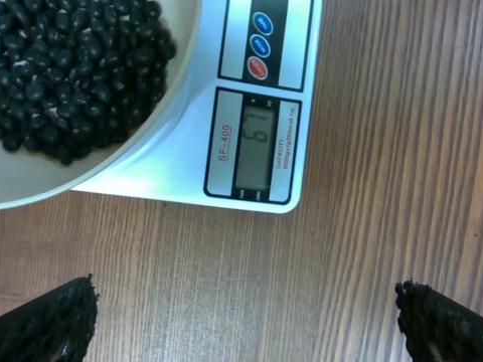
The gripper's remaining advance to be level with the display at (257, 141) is 12.5cm.
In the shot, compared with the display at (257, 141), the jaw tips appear lower.
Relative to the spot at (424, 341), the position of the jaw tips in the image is higher.
